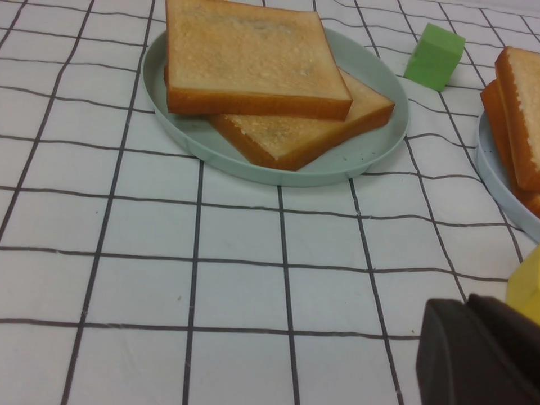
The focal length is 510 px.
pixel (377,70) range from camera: 391 millimetres
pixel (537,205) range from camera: 305 millimetres
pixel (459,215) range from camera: 318 millimetres
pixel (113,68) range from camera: 356 millimetres
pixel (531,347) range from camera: 91 millimetres
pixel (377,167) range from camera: 336 millimetres
